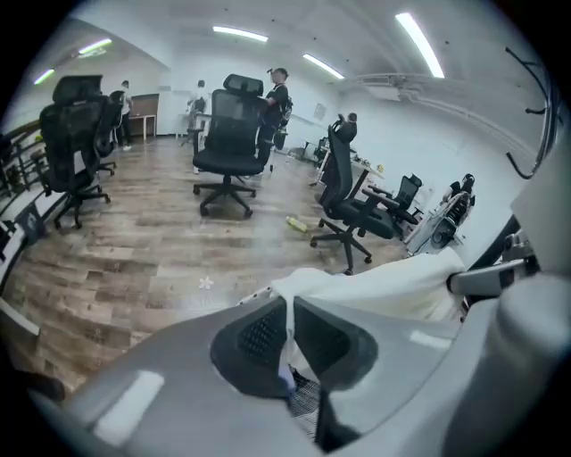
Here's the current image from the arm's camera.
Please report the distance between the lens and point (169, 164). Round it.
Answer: 149 centimetres
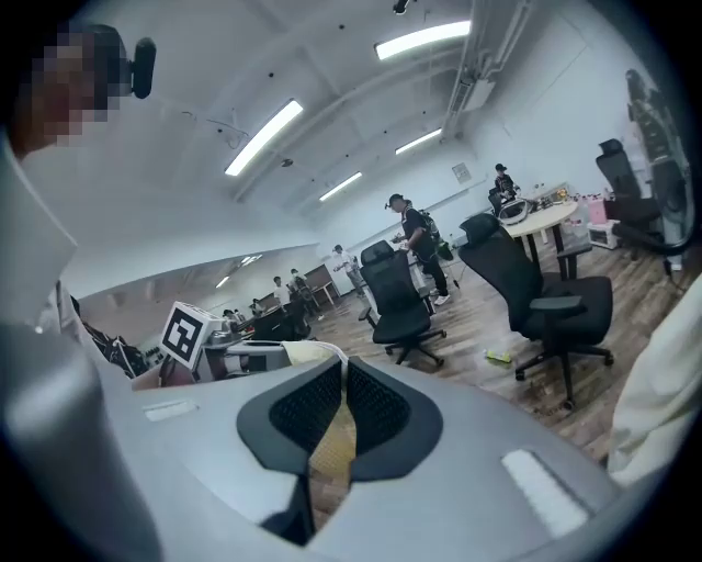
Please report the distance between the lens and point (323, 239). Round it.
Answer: 540 centimetres
